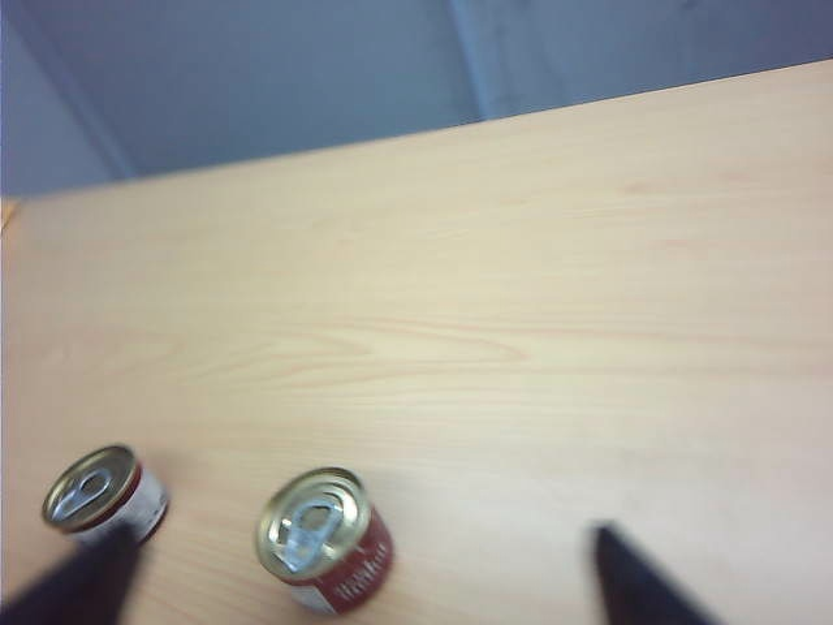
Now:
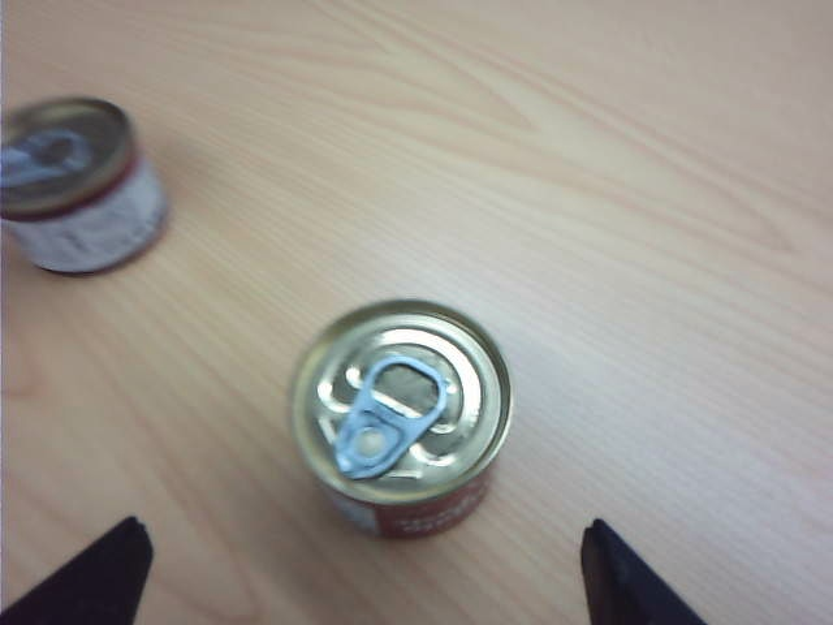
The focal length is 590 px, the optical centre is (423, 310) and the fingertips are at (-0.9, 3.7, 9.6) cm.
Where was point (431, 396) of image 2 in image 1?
[328, 515]
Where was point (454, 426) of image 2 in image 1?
[343, 524]
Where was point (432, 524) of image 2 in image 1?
[355, 586]
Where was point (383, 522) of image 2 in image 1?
[328, 595]
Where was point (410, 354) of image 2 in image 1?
[313, 500]
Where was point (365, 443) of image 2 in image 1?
[300, 553]
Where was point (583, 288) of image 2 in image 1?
[419, 428]
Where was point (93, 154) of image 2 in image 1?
[115, 476]
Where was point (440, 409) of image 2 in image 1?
[334, 519]
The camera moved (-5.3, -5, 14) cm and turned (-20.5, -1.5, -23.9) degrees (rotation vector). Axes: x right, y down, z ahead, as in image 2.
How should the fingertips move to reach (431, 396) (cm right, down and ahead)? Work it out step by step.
Match in image 1: (328, 515)
Lens distortion: small
Corrected for the turn = (328, 515) rotated by (20.5, 1.5, 23.9) degrees = (319, 252)
Parallax in y = 252 − 396 = -144 px
Pixels from centre = 252 − 310 = -58 px
Depth = (focal length × move down − pixels from centre × move ahead) / parallax = (590 × (-5) − (-58) × 14) / (-144) = (-2950 − (-812)) / (-144) = -2138 / (-144) = 14.8 cm
Right of the camera = (x − centre x) × depth / focal length = (431 − 423) × 14.8 / 590 = 0.2 cm
Down from the camera = (y − centre y) × depth / focal length = (396 − 310) × 14.8 / 590 = 2.2 cm
From the fingertips = (right, down, depth) − fingertips = (0.2, 2.2, 14.8) − (-0.9, 3.7, 9.6) = (1.1, -1.5, 5.2) cm
Between the fingers? no
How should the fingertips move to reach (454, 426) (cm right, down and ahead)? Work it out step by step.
Match in image 1: (343, 524)
Lens distortion: small
Corrected for the turn = (343, 524) rotated by (20.5, 1.5, 23.9) degrees = (329, 265)
Parallax in y = 265 − 426 = -161 px
Pixels from centre = 265 − 310 = -45 px
Depth = (focal length × move down − pixels from centre × move ahead) / parallax = (590 × (-5) − (-45) × 14) / (-161) = (-2950 − (-630)) / (-161) = -2320 / (-161) = 14.4 cm
Right of the camera = (x − centre x) × depth / focal length = (454 − 423) × 14.4 / 590 = 0.8 cm
Down from the camera = (y − centre y) × depth / focal length = (426 − 310) × 14.4 / 590 = 2.8 cm
From the fingertips = (right, down, depth) − fingertips = (0.8, 2.8, 14.4) − (-0.9, 3.7, 9.6) = (1.7, -0.9, 4.8) cm
Between the fingers? no
